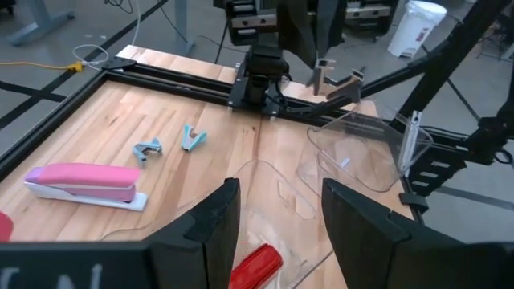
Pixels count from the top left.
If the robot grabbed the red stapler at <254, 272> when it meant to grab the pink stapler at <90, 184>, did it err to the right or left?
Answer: Right
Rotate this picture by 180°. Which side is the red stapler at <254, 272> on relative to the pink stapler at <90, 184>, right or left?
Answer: Left
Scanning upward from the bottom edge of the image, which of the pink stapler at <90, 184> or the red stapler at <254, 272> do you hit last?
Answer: The pink stapler
